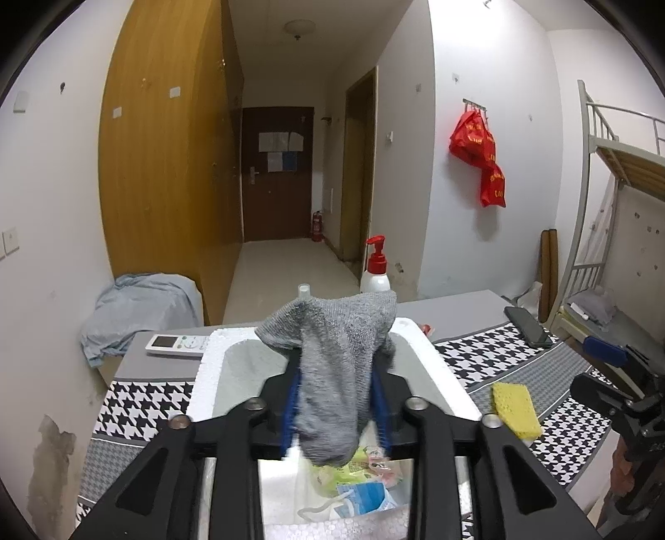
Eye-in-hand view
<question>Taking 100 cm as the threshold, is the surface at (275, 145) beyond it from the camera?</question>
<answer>Yes.</answer>
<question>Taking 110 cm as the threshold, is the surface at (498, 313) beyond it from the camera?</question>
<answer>No.</answer>
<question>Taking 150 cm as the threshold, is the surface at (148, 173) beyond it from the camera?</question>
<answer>No.</answer>
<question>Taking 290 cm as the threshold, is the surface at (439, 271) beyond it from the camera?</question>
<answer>No.</answer>
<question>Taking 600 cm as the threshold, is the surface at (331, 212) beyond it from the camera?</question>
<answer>No.</answer>
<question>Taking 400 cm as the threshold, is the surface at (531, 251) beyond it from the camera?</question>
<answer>No.</answer>
